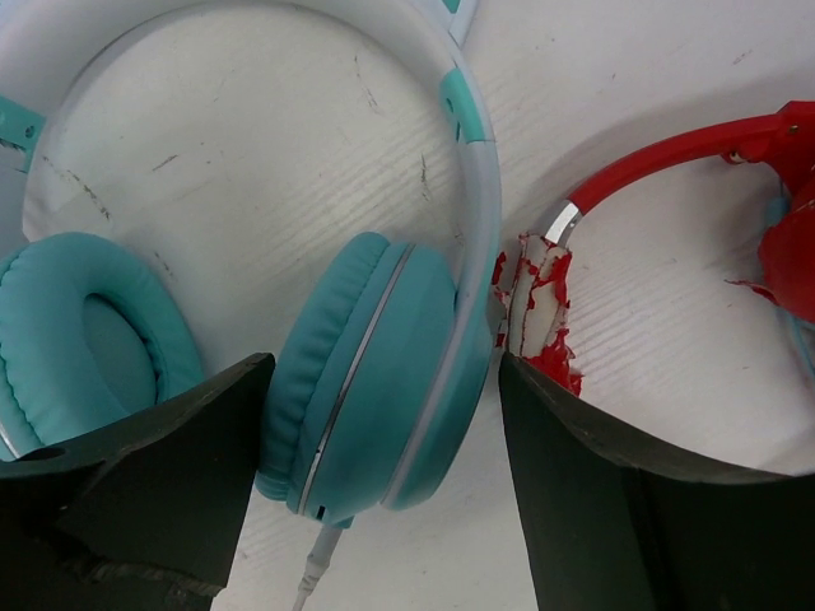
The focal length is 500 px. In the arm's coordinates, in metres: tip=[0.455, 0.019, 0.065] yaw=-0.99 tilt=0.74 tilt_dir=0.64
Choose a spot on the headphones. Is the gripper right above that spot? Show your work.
Headphones: at (377, 382)
Where the gripper would land: (386, 368)
Gap right in the picture ~ 0.001 m
Gap up in the picture ~ 0.004 m
Picture right, in the arm's axes = (cos(yaw), sin(yaw)) = (cos(-0.99), sin(-0.99)) = (0.549, -0.836)
Picture up, in the arm's axes = (-sin(yaw), cos(yaw)) = (0.836, 0.549)
Move = gap right * picture right + gap up * picture up = 0.001 * (0.549, -0.836) + 0.004 * (0.836, 0.549) = (0.004, 0.001) m
Goal = tip + move = (0.455, 0.019) + (0.004, 0.001) = (0.459, 0.020) m
Length of the move = sqrt(0.004**2 + 0.001**2) = 0.004 m
Lined up (within 0.02 m)? 0.004 < 0.02, so yes
